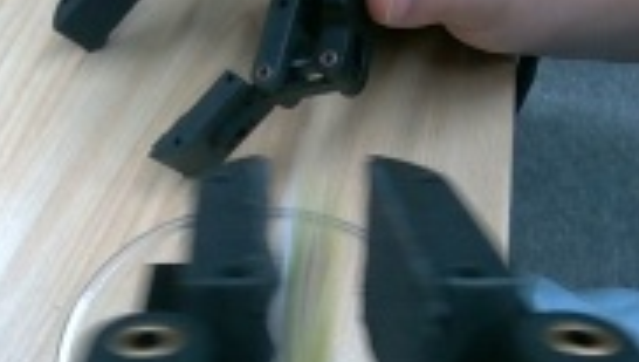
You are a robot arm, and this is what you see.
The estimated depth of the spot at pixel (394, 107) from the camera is 0.318 m.
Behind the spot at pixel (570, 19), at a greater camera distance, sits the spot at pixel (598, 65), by 1.232 m.
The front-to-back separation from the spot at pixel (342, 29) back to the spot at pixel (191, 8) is 0.094 m.
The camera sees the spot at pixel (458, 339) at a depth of 0.085 m.
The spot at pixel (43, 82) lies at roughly 0.291 m from the camera.
